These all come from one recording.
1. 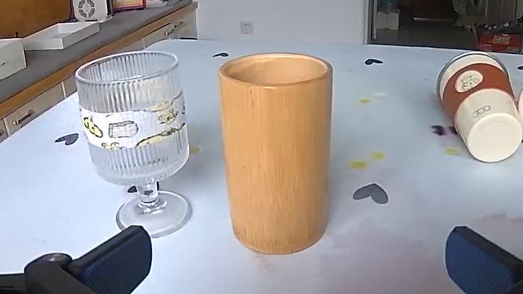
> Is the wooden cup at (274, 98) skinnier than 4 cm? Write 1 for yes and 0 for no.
0
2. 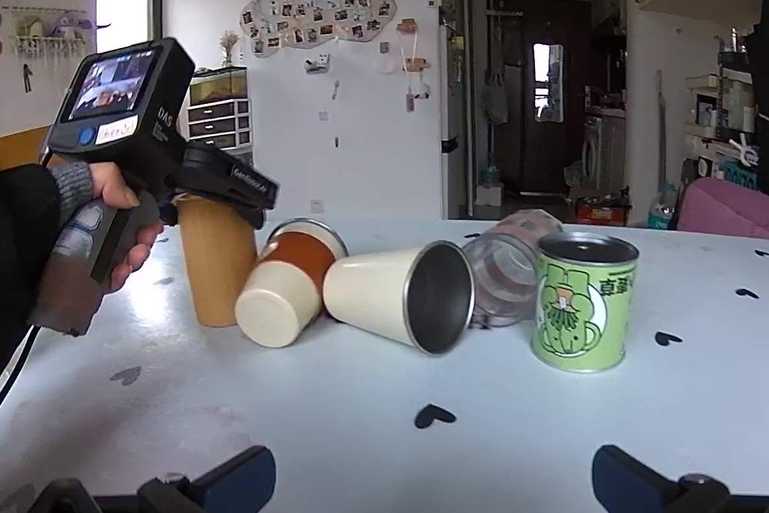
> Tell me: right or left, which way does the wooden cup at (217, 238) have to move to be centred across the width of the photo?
right
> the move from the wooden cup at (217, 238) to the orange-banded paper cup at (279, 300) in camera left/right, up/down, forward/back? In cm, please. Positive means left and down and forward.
-7.2, 5.7, -3.6
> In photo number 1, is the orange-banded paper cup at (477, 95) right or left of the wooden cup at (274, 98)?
right
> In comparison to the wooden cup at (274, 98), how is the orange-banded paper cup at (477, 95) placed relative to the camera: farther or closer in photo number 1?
farther
